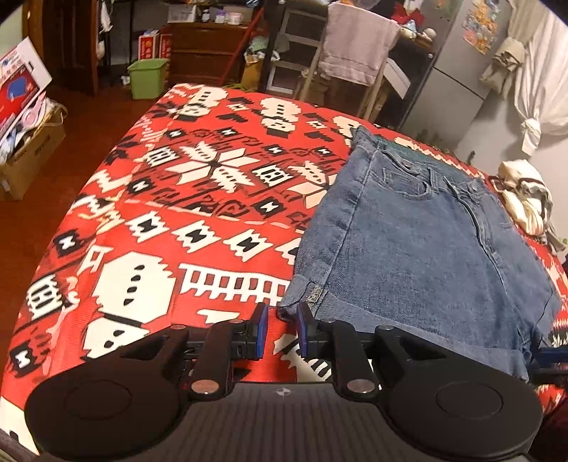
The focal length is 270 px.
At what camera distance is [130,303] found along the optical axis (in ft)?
0.53

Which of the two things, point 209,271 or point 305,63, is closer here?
point 209,271

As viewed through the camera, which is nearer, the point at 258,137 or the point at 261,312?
the point at 261,312

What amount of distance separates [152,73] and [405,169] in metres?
1.56

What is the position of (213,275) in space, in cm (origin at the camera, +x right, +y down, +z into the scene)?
(-5.3, 2.1, 19.2)

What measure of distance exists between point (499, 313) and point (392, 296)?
163 millimetres

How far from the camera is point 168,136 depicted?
28.6 centimetres

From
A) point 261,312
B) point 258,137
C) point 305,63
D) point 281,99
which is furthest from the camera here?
point 305,63

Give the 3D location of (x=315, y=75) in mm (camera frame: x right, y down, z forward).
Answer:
(189, -1068, 1383)

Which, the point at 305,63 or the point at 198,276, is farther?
the point at 305,63

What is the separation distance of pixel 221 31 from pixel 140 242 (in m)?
1.61

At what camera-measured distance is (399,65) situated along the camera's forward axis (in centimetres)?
127.0

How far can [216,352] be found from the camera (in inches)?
3.13

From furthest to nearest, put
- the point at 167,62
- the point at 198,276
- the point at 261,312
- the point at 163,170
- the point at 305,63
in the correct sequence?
the point at 305,63
the point at 167,62
the point at 163,170
the point at 198,276
the point at 261,312

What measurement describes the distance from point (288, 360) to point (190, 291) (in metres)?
0.08

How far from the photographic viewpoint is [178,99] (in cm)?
35.5

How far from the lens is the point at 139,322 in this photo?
15.5 centimetres

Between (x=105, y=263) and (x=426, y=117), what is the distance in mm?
1869

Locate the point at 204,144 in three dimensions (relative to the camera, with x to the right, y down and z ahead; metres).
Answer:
(-0.096, -0.123, 0.289)

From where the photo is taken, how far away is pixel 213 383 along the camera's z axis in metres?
0.06

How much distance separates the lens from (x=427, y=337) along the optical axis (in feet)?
0.62

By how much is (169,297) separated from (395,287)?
0.18 m

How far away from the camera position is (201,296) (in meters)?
0.18
